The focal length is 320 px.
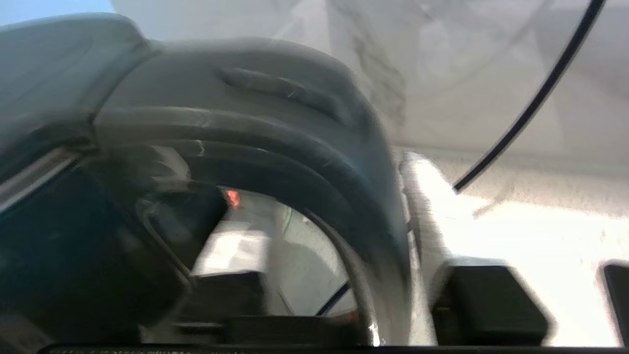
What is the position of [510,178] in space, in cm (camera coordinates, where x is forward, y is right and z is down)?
(28.8, 17.7, -0.3)

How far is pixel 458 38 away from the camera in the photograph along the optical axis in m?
0.23

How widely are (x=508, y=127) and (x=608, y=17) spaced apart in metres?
0.09

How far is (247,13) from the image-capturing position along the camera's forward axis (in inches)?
10.26

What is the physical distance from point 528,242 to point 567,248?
2.9 centimetres

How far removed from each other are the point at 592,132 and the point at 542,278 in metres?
0.12

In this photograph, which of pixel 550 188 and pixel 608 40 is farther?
pixel 550 188

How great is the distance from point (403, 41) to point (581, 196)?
0.21 metres

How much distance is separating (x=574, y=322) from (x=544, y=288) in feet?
0.09

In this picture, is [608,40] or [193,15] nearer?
[608,40]

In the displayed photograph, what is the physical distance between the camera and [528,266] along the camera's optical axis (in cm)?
27.6

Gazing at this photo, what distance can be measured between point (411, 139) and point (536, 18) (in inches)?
4.88

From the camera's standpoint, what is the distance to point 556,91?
9.09 inches

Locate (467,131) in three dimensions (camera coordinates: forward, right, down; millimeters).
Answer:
(273, 130, -43)

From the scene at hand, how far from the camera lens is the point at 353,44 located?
25.2cm

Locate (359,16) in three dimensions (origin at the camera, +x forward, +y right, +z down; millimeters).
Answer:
(237, 33, -123)

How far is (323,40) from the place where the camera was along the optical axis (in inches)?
10.12

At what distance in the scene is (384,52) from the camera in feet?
0.82

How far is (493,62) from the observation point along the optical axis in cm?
23.1

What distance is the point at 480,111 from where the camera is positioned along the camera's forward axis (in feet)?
0.84
